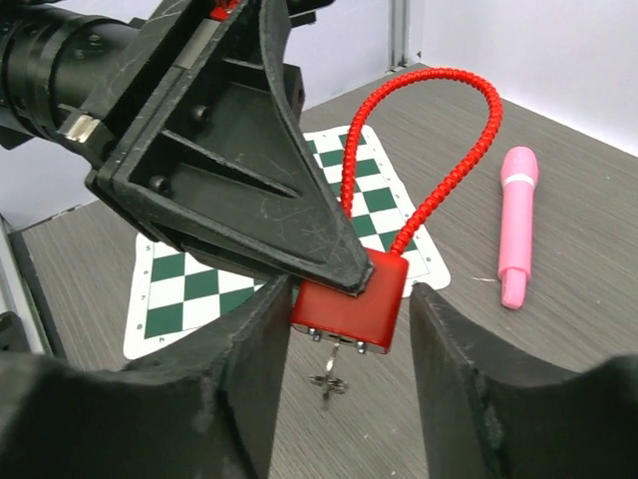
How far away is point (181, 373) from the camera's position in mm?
69

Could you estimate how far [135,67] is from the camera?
14.7 centimetres

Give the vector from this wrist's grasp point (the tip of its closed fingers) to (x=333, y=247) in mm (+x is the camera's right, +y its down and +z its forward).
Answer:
(-6, -15, -13)

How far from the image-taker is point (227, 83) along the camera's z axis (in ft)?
0.53

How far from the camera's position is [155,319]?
45.3cm

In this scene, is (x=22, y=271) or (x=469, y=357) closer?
(x=469, y=357)

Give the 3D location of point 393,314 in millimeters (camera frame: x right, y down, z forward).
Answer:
(24, 24, 134)

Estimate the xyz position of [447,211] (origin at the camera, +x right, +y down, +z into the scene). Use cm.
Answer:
(15.8, -3.5, 51.9)

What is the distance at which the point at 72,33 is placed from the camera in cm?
17.2

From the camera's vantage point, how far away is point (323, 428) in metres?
0.35

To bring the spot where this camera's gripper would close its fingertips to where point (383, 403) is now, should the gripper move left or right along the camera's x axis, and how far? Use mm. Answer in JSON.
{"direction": "right", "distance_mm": 44}

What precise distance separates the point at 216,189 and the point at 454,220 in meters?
0.41

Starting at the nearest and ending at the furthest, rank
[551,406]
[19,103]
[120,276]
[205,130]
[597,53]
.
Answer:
[551,406], [205,130], [19,103], [120,276], [597,53]

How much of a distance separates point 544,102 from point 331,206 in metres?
0.66

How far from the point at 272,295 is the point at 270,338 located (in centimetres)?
3.2

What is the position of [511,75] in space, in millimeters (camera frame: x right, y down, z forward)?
(319, -271, 683)

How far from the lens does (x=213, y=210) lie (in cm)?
14.4

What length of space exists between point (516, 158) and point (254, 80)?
445mm

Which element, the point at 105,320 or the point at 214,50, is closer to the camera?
the point at 214,50

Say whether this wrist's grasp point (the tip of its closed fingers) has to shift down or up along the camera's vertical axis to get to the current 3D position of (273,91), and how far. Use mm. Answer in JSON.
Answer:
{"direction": "up", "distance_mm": 68}

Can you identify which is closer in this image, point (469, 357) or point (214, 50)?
point (469, 357)

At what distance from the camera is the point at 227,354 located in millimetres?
83

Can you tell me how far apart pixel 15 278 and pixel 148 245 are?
144 mm

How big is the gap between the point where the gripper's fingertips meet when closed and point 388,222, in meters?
0.38

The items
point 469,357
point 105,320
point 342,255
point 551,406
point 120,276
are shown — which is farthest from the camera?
point 120,276

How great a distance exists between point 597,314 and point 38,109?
456mm

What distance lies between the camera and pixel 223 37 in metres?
0.15
